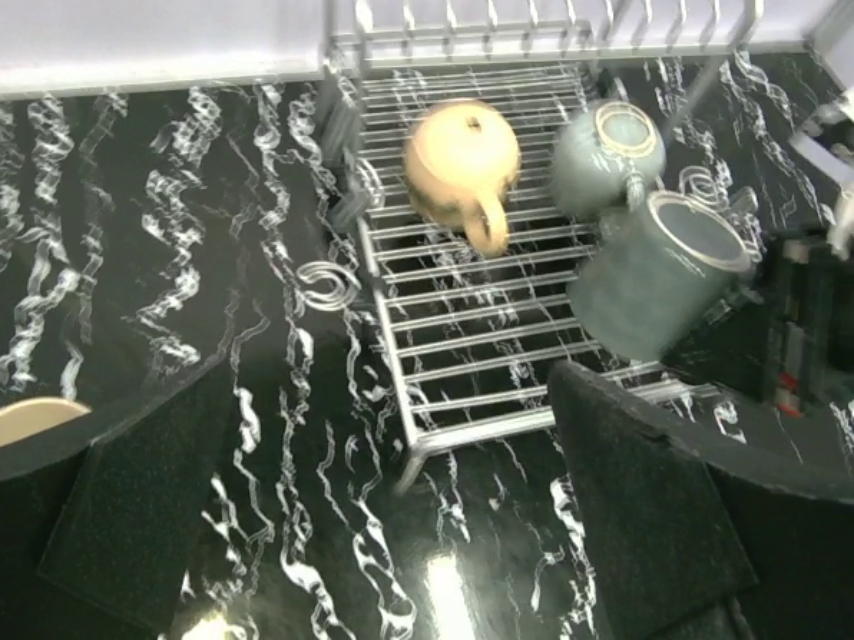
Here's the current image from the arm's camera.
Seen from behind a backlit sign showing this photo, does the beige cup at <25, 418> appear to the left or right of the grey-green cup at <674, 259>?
Right.

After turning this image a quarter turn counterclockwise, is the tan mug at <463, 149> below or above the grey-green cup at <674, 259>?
Below.

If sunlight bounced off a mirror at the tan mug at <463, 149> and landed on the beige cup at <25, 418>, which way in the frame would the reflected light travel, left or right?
Left.

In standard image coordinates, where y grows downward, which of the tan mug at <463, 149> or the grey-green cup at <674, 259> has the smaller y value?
The tan mug.

